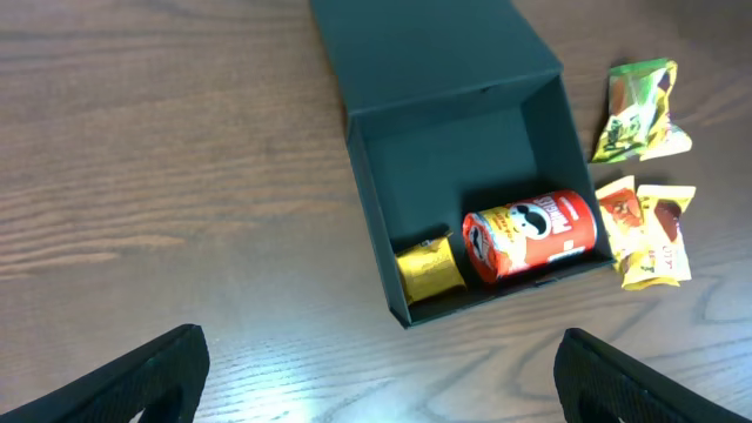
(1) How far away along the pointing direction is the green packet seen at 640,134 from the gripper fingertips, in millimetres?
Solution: 325 millimetres
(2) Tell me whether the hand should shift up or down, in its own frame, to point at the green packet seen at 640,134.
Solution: down
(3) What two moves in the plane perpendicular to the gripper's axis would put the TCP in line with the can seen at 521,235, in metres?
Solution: 0.125 metres to the right and 0.093 metres down
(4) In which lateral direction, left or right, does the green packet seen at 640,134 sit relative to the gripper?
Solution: right
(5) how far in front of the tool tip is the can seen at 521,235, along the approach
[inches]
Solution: 8.7 inches
